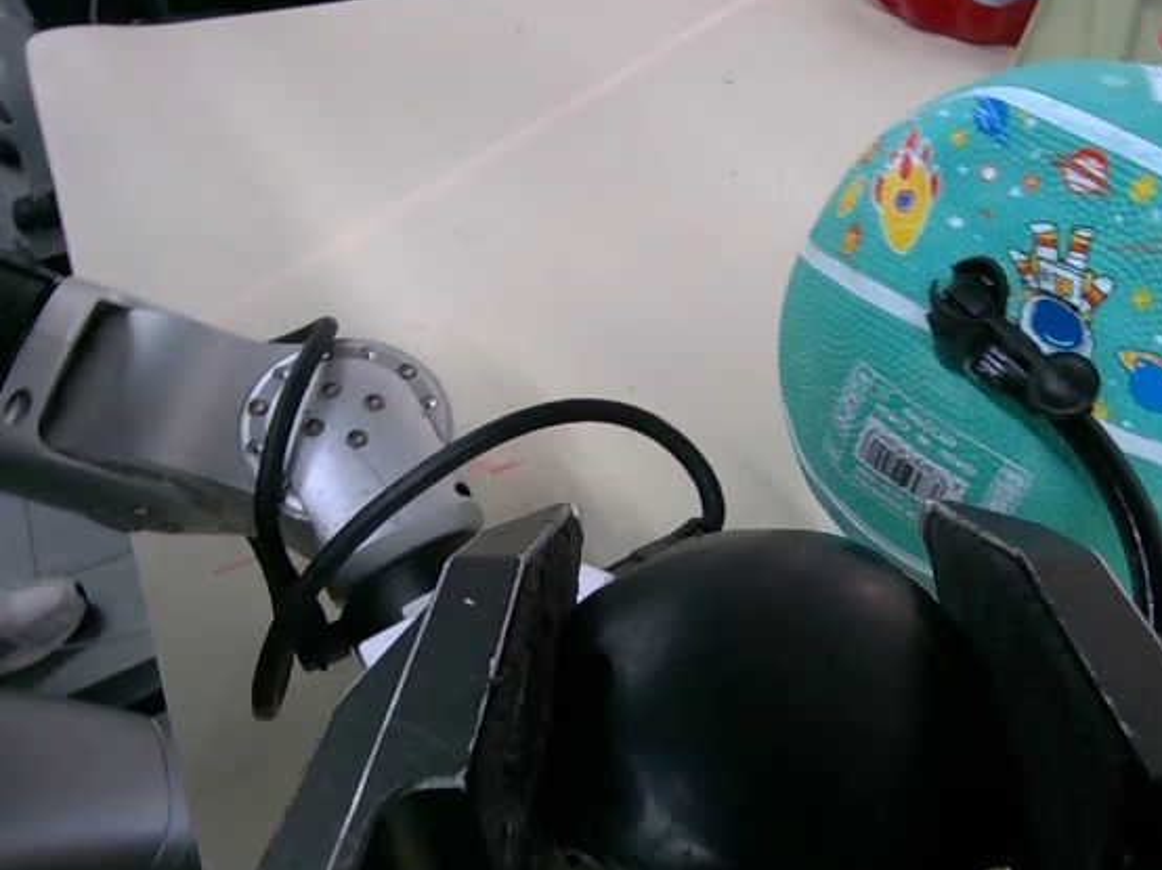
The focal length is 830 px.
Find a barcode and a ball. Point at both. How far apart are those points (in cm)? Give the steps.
Barcode: at (884, 453), depth ≈ 23.1 cm
Ball: at (1158, 214), depth ≈ 19.2 cm
Difference across the image ≈ 7.9 cm
Depth difference = 23.1 − 19.2 = 3.9 cm
Distance = √(difference across the image² + depth difference²) = √(7.9² + 3.9²) = 8.8 cm
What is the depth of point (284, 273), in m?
0.405
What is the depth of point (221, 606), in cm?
28.3
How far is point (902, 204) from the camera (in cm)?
22.3
